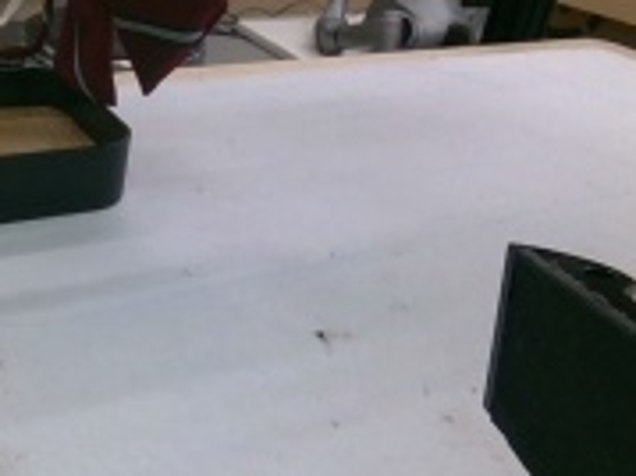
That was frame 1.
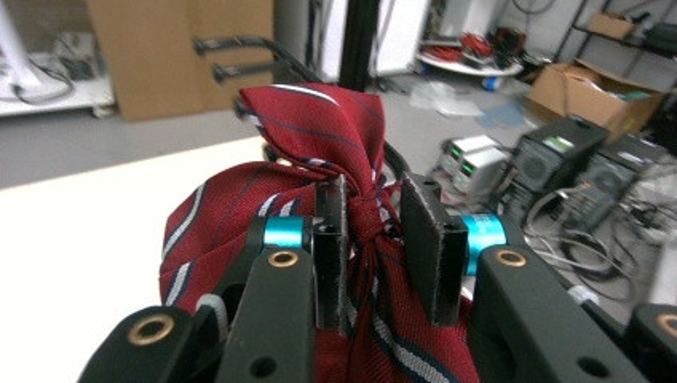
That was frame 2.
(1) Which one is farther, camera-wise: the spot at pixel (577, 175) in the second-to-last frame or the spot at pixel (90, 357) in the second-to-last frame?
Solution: spot at pixel (577, 175) in the second-to-last frame
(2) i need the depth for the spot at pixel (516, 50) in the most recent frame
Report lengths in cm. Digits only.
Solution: 272.7
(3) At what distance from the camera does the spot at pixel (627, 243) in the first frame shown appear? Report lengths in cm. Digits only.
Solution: 39.7
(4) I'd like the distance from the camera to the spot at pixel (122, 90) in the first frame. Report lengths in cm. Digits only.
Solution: 45.2
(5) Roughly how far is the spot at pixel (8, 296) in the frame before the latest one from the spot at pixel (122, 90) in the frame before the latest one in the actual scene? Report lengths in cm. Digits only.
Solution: 22.0
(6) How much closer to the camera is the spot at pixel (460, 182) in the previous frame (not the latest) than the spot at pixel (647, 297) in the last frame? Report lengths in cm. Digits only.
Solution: 77.6
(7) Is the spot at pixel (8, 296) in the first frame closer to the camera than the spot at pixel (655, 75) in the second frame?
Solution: yes
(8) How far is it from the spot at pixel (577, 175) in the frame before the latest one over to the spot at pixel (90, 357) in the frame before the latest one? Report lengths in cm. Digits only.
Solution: 31.0
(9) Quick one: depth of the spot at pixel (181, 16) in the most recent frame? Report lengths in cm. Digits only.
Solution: 143.8
